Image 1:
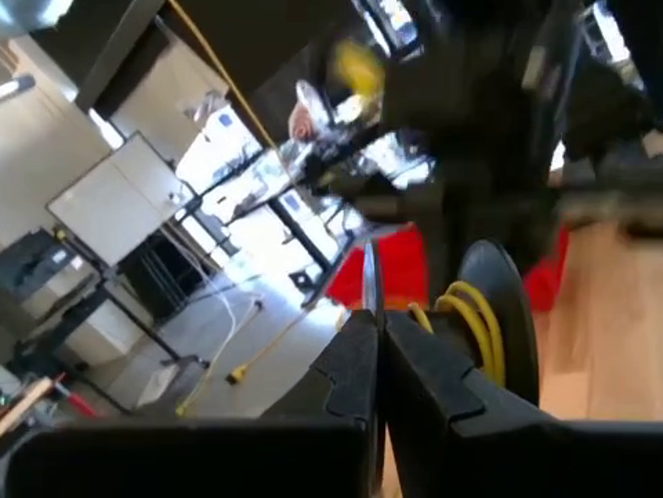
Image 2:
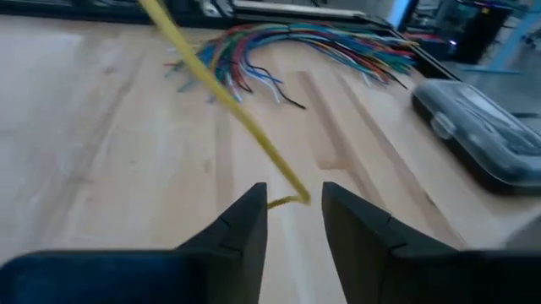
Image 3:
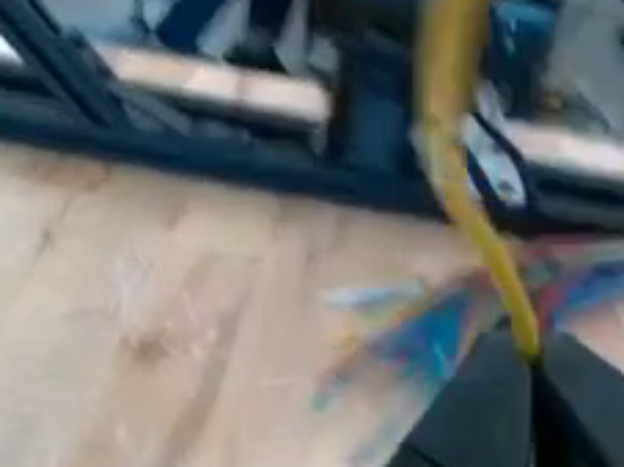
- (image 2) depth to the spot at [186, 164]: 0.2 metres
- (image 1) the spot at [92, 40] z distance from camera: 4.0 metres
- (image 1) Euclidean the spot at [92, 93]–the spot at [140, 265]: 1.7 metres
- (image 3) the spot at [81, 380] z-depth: 0.3 metres
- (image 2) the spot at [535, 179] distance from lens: 0.2 metres
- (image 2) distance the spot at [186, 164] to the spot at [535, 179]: 0.3 metres
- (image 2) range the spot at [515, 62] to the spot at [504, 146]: 3.4 metres
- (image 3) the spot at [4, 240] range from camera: 0.4 metres
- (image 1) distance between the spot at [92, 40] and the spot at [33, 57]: 0.6 metres
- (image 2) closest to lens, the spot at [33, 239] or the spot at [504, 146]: the spot at [33, 239]
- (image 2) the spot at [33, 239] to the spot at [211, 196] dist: 0.1 metres
